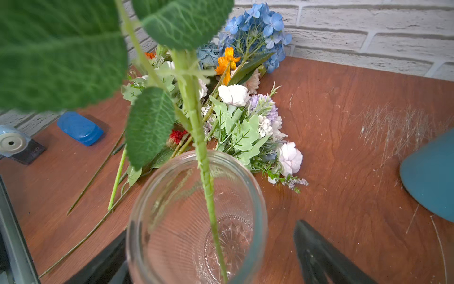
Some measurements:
Q: If a robot asked for the leftmost of the green stem seen at x=111, y=202 and the white bloom seen at x=290, y=156 picked the green stem seen at x=111, y=202, did it make a mistake?
A: No
Q: After a top-bottom mirror of this image, would the green stem seen at x=111, y=202 sit in the left or right half?
A: Left
Q: If the robot collected items in top-down order as shown in the photo, which of the green stem seen at x=111, y=202 or the white bloom seen at x=290, y=156 would be collected later?
A: The green stem
